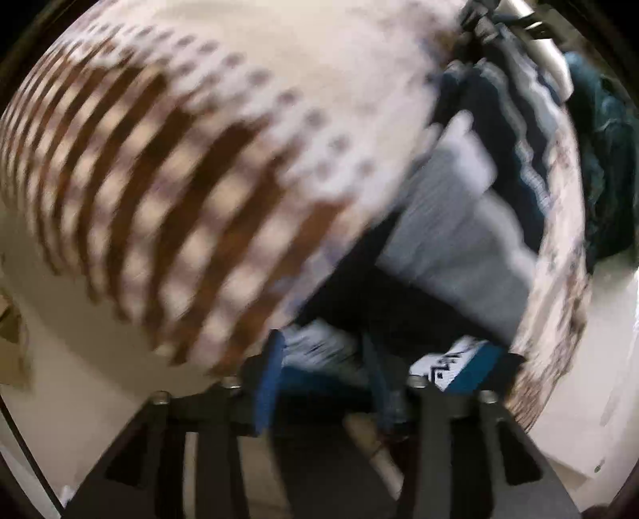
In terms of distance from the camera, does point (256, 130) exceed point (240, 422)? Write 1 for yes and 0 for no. 1
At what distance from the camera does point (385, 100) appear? approximately 10.8 centimeters
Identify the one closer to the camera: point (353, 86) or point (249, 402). point (249, 402)
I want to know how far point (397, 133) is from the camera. approximately 11.5 centimeters
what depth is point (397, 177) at approximately 12.1 centimeters
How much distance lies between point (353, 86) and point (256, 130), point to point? approximately 5.8 centimeters
